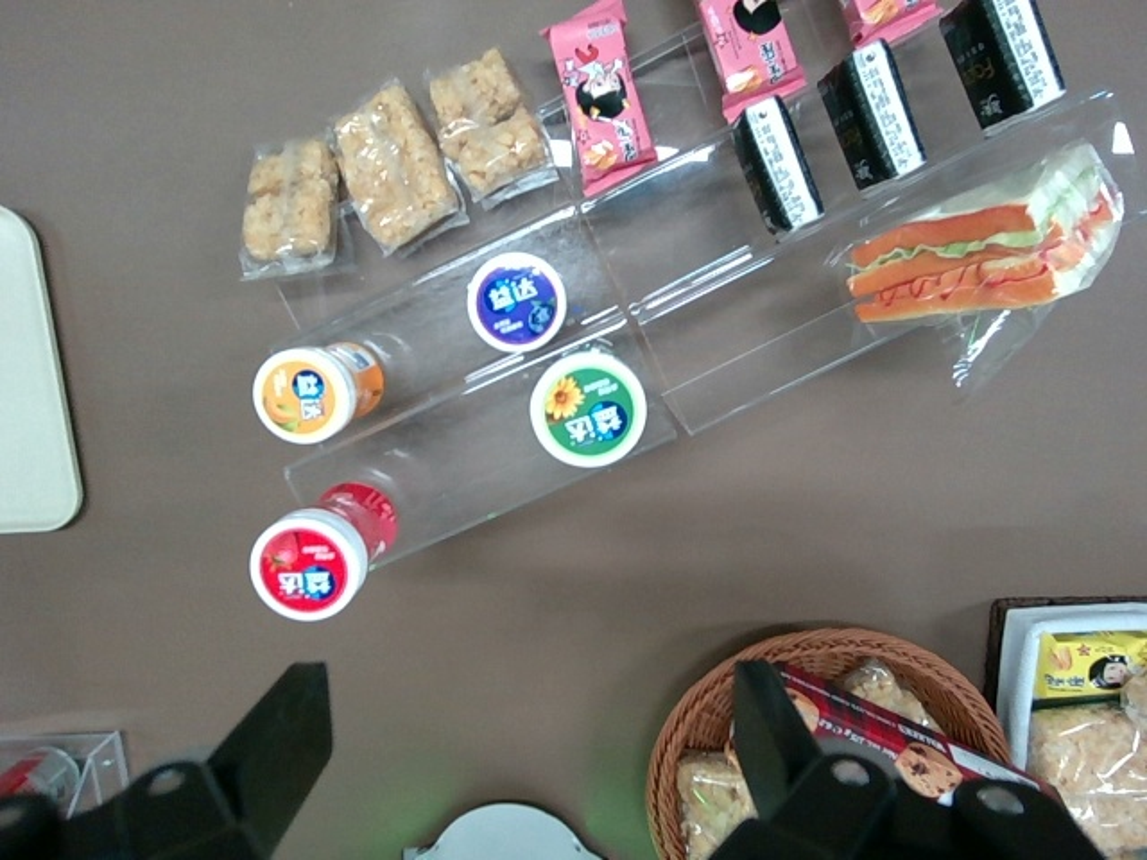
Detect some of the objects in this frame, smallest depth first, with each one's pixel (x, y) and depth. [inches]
1. wrapped sandwich: [1038, 235], 11.2 in
2. small white round container: [588, 409], 12.8 in
3. small white round container: [309, 565], 13.4 in
4. black snack packet: [1000, 51], 15.0 in
5. small white round container: [517, 301], 15.0 in
6. black snack packet: [864, 101], 15.1 in
7. small white round container: [301, 395], 15.3 in
8. black snack packet: [778, 176], 15.4 in
9. pink snack packet: [751, 49], 17.8 in
10. pink snack packet: [612, 135], 18.2 in
11. red cookie box: [929, 762], 19.7 in
12. clear plastic tray: [678, 83], 20.3 in
13. yellow snack packet: [1072, 665], 21.4 in
14. clear plastic tray: [733, 318], 21.5 in
15. clear plastic tray: [425, 339], 21.7 in
16. clear plastic tray: [470, 457], 22.4 in
17. brown wicker basket: [703, 717], 22.4 in
18. clear plastic box: [99, 756], 23.9 in

